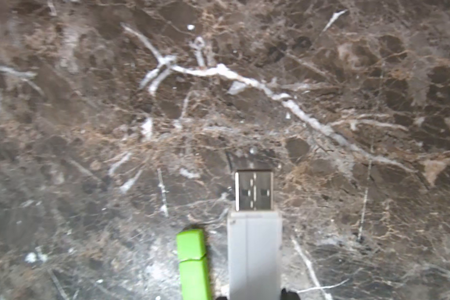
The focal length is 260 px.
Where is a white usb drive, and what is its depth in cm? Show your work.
Pixel: (253, 222)
Endpoints: (228, 250), (280, 250)
Span in the image = 280 - 228 = 52 px
Real span ≈ 1.8 cm
Depth = focal length * real span / span in the image = 260 * 1.8 / 52 = 9.0 cm
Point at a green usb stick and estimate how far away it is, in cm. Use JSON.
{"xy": [191, 240], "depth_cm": 18.7}
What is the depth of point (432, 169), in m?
0.17
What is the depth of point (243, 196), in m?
0.09
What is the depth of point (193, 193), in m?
0.20
